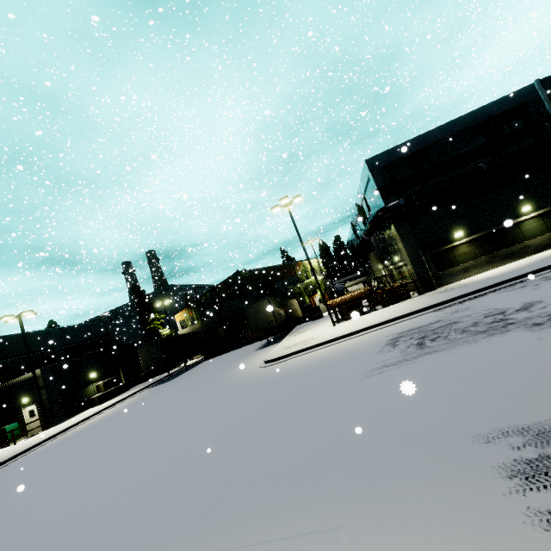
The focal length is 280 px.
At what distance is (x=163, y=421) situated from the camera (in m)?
12.3

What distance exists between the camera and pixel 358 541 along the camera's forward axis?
3250 millimetres

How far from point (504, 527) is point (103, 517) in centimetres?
734

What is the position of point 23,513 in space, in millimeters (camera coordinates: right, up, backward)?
(-7202, -6808, -7879)

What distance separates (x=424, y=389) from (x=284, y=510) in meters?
4.02

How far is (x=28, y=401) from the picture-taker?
23.8 meters

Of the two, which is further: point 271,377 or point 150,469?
point 271,377

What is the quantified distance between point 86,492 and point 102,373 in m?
25.1

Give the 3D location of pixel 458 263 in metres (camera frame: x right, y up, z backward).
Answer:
(13.23, 0.90, -19.92)

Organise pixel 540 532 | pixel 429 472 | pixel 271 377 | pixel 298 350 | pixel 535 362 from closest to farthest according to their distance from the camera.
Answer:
1. pixel 540 532
2. pixel 429 472
3. pixel 535 362
4. pixel 271 377
5. pixel 298 350

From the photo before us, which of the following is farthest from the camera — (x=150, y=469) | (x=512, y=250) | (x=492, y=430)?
(x=512, y=250)

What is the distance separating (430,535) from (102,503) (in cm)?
746

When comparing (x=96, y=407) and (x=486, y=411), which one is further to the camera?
(x=96, y=407)

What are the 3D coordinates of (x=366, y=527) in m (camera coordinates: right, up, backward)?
(1.12, -3.11, -3.40)

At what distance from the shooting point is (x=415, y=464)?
4.11m

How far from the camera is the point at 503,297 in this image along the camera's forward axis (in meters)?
11.6

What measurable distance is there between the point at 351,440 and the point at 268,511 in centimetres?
199

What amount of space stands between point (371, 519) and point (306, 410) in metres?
4.22

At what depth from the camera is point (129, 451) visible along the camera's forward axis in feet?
32.3

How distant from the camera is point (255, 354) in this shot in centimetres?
2294

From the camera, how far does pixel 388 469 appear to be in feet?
13.8

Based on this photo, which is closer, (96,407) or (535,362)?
(535,362)

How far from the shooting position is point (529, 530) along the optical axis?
2.70 m
